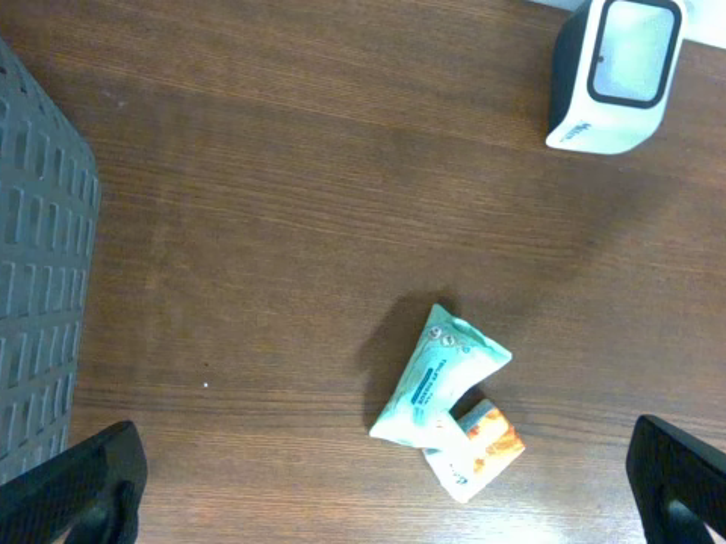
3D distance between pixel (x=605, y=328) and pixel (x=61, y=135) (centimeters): 46.8
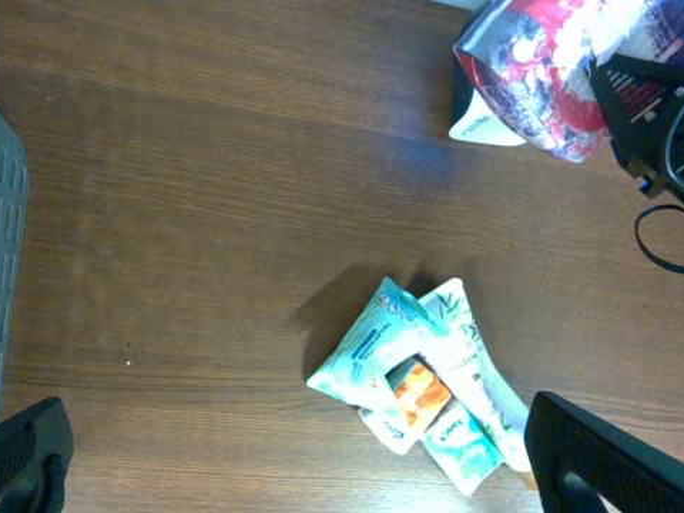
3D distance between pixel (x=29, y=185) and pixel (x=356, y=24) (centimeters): 34.5
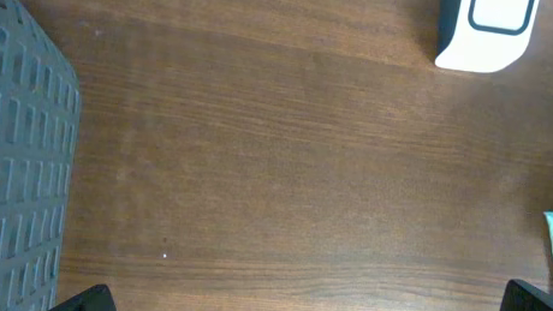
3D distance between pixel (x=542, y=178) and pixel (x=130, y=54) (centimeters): 51.2
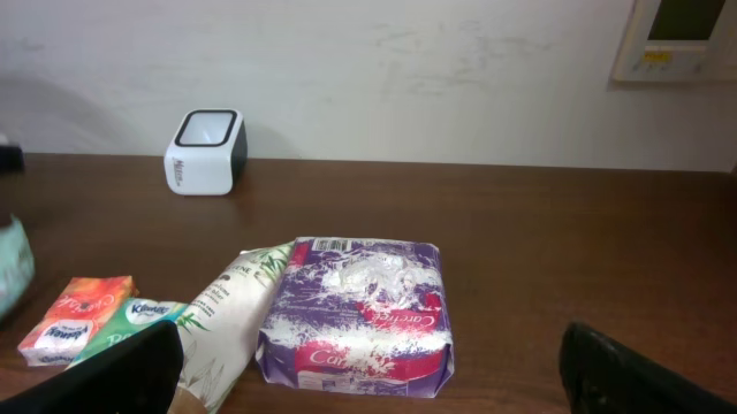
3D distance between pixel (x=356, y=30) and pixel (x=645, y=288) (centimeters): 47.2
